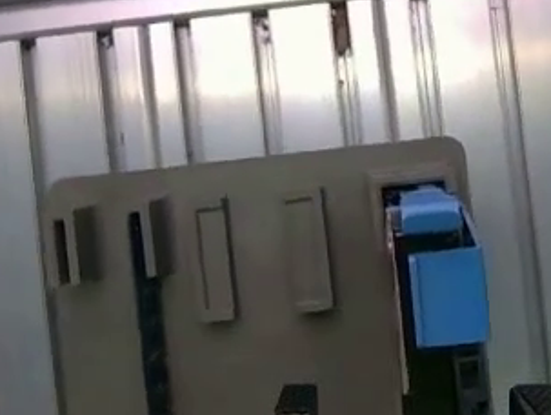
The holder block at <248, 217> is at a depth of 35.8 cm.
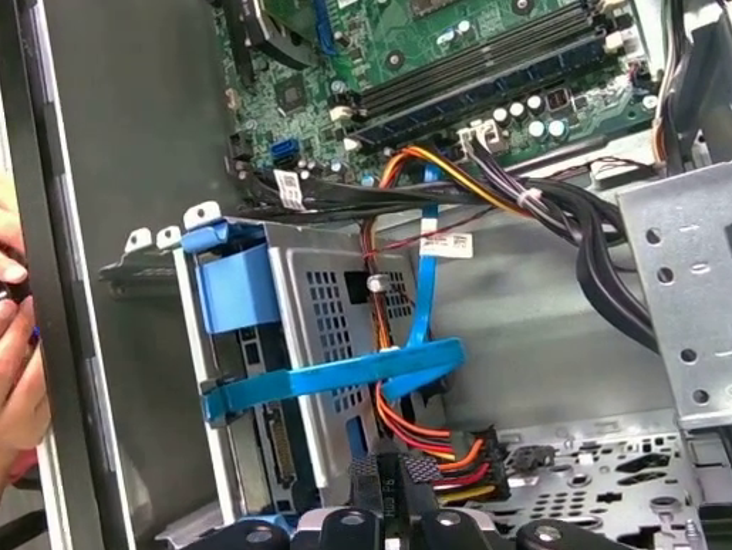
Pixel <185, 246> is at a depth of 20.7 cm.
